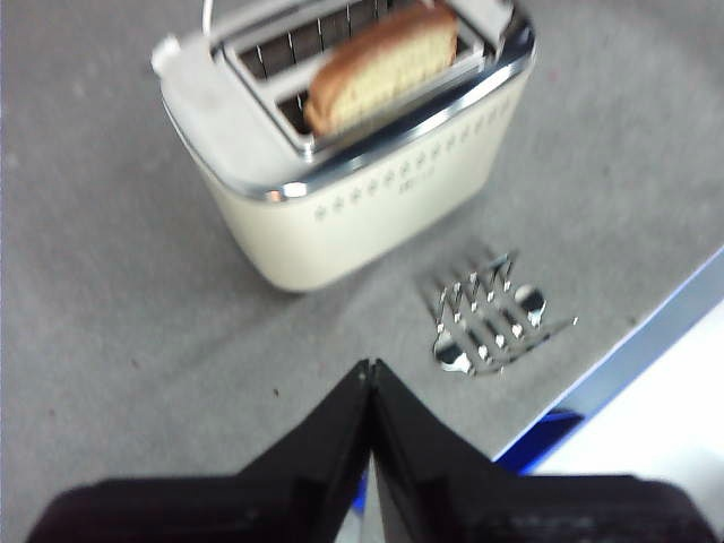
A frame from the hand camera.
What's the range from the camera to the rack @ 491,321? Answer in mm. A rough figure will do. Digits only. 462
What's the range from the camera to the spot at pixel 346,321? Answer in mm. A rough figure will do. Digits only. 460
What's the range from the camera to the spot at pixel 476,115? Answer in mm. A rough figure will do. Digits only. 356
What's the range from the camera to the spot at pixel 220,180? Answer in mm. A rough figure will do. Digits only. 309
